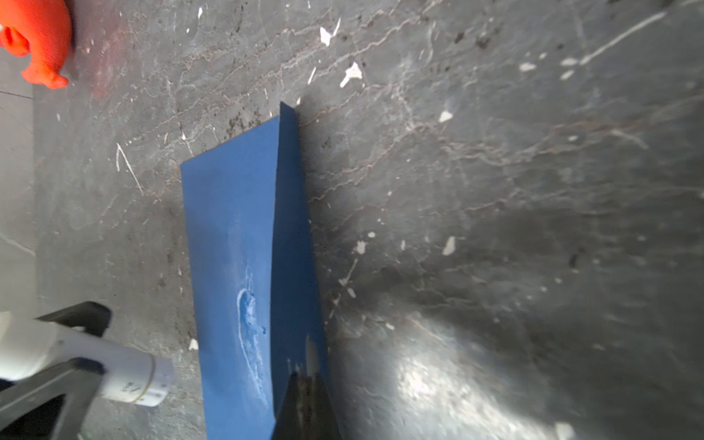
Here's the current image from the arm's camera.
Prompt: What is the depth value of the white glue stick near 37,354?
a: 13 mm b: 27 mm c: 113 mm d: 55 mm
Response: c

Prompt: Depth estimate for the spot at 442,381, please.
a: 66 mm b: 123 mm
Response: b

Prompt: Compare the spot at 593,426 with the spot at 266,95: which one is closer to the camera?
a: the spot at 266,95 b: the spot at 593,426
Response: b

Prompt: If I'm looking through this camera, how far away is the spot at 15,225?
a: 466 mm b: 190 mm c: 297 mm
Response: a

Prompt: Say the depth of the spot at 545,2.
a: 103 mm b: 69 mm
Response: a

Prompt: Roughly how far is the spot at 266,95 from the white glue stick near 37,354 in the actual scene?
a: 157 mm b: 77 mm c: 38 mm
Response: a

